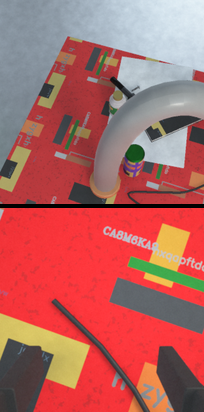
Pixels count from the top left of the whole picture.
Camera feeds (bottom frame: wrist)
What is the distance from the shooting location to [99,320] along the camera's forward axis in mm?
197

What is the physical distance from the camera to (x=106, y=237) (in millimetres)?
201

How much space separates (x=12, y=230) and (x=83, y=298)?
112 millimetres

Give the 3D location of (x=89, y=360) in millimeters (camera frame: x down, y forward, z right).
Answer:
(54, 196, -13)

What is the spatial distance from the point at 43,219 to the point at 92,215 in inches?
2.18

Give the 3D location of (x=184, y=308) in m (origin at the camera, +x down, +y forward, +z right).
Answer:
(-0.002, 0.195, 0.089)

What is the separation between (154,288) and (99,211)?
0.343 feet

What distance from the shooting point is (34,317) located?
19.9 centimetres

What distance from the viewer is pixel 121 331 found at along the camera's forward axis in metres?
0.196

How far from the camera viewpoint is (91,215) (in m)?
0.203

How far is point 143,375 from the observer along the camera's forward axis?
193mm

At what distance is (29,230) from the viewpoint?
0.204 metres

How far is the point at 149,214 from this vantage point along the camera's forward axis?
0.201 m

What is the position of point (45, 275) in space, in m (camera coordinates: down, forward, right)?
(-0.038, 0.201, -0.062)

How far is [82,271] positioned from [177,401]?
0.499 ft

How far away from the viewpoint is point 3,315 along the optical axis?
0.658 feet
